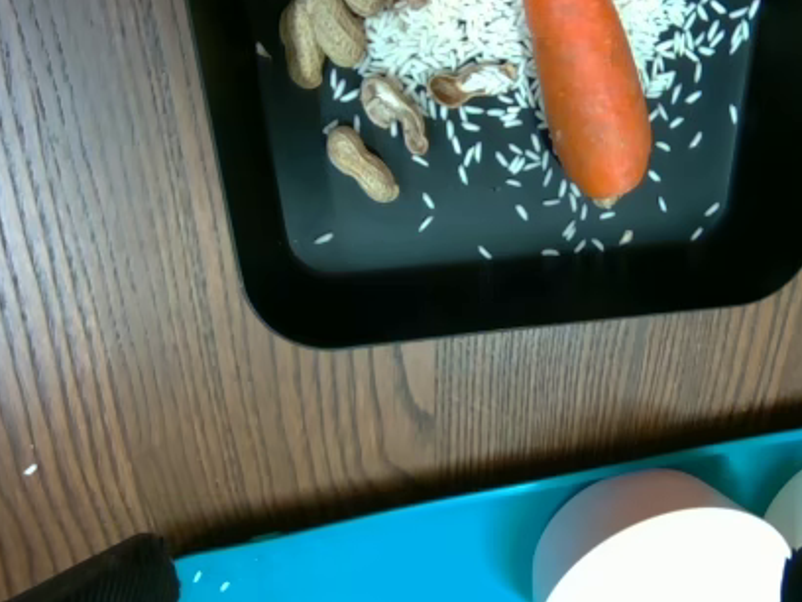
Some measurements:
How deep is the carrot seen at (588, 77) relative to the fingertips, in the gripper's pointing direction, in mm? 130
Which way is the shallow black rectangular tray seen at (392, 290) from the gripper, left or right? left
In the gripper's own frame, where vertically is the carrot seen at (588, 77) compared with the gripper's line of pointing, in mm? up: 60
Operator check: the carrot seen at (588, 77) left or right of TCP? right
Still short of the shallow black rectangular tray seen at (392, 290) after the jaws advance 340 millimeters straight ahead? no
